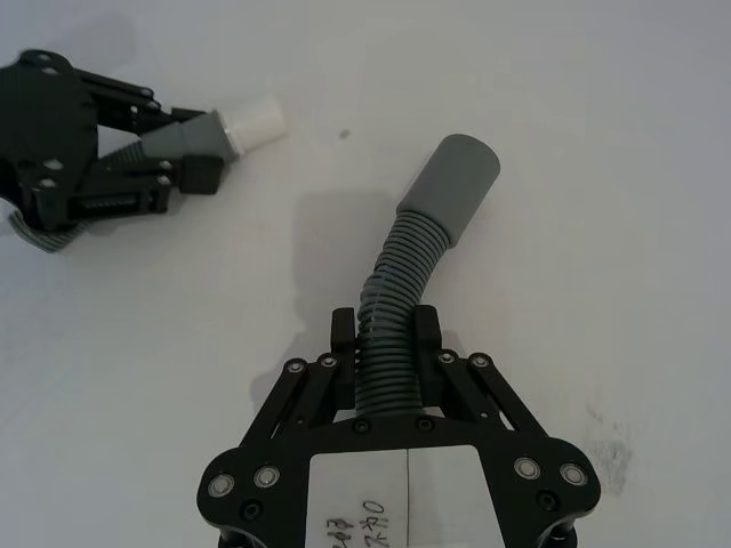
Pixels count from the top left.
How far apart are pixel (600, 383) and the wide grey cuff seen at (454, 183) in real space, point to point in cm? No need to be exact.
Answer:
9
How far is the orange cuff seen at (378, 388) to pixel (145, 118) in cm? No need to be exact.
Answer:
Not in this picture.
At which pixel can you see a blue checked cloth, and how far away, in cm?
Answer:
Can't see any blue checked cloth.
